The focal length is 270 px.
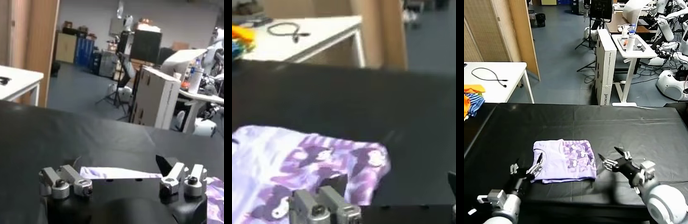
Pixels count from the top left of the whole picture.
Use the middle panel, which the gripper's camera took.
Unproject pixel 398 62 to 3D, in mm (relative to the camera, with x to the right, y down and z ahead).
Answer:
(508, -458, 2477)

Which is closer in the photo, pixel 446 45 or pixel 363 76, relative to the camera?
pixel 363 76

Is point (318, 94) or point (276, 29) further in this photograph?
point (276, 29)

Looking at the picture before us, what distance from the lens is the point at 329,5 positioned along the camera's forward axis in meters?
2.263

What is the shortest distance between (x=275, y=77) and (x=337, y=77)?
0.563 ft

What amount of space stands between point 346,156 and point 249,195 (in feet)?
0.390

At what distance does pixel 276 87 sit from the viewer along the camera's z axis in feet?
2.071

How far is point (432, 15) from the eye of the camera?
11.571 ft

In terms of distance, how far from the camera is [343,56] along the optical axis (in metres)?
2.506

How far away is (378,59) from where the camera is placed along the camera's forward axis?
239.7 centimetres

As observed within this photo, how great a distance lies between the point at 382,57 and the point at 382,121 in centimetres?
213.6

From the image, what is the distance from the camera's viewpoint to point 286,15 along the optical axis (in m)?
2.588

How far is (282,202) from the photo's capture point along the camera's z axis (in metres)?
0.308

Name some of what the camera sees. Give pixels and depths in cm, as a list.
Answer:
- printed shirt (277, 183): 33.7 cm

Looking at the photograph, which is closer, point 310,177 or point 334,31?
point 310,177

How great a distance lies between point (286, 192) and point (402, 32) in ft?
7.243

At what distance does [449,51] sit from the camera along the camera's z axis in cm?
245.2

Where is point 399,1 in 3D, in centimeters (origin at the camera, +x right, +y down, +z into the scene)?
(44.9, -89.5, 216.0)
